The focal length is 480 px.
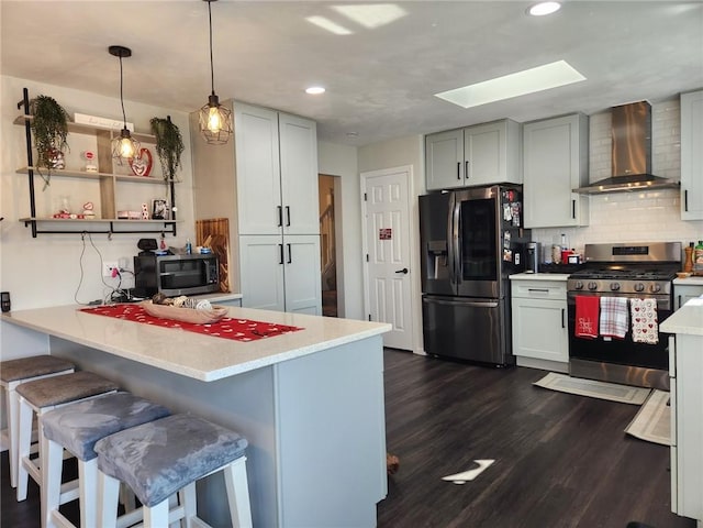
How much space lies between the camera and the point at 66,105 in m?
3.37

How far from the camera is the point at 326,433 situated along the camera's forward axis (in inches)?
72.4

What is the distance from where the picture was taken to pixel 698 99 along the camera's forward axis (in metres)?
3.74

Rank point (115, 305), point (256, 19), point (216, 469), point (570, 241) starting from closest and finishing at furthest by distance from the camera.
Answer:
1. point (216, 469)
2. point (256, 19)
3. point (115, 305)
4. point (570, 241)

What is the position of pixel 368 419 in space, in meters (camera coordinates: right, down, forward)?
(0.07, 0.67, 2.04)

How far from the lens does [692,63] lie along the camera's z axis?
3.18 meters

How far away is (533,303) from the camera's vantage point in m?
4.41

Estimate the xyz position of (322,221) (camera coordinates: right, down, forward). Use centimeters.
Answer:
(-44, -64, 716)

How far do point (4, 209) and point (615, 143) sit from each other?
4.77 m

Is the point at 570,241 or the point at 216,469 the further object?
the point at 570,241

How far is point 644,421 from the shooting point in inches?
124

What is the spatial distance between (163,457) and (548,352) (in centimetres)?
373

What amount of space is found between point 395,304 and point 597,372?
2.16m

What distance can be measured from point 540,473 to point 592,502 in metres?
0.31

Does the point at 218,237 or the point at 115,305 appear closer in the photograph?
the point at 115,305

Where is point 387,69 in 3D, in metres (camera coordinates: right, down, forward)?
(0.24, -1.29, 3.17)

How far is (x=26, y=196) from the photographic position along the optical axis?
3180mm

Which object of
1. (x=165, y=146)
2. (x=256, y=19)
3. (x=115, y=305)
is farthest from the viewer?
(x=165, y=146)

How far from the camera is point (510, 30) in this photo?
8.63ft

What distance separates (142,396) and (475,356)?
3.22m

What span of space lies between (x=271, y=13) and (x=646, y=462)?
3089 mm

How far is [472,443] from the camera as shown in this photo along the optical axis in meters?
2.92
